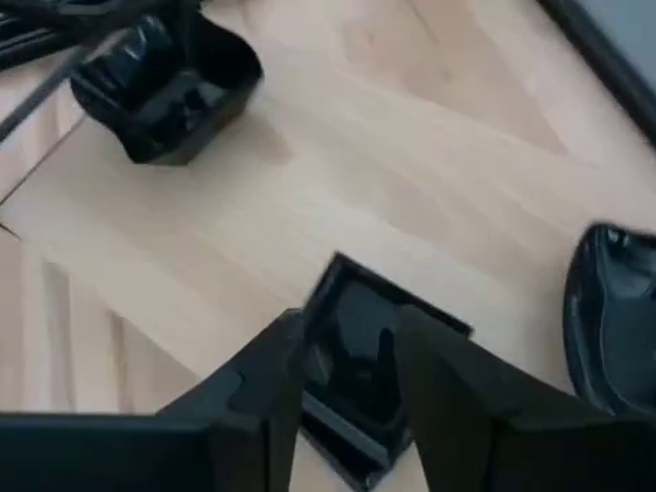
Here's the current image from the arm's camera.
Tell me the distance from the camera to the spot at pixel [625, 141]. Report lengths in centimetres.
41.1 cm.
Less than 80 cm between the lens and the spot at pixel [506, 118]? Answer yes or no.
Yes.
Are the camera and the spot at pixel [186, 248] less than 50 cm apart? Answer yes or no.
Yes.
